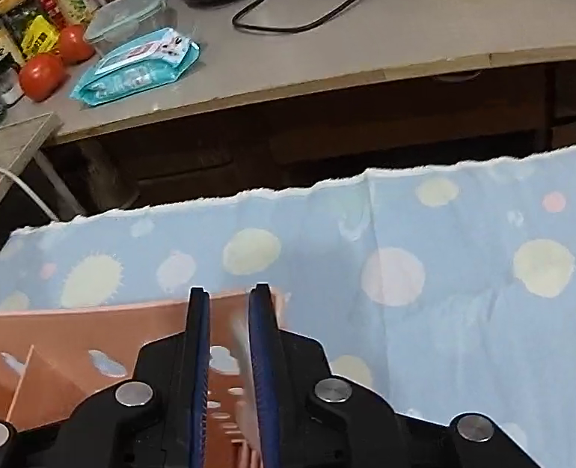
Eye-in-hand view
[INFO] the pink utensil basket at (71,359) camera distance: 195 millimetres
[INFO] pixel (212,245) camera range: 378 millimetres
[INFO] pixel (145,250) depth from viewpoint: 393 millimetres
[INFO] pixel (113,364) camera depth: 196 millimetres
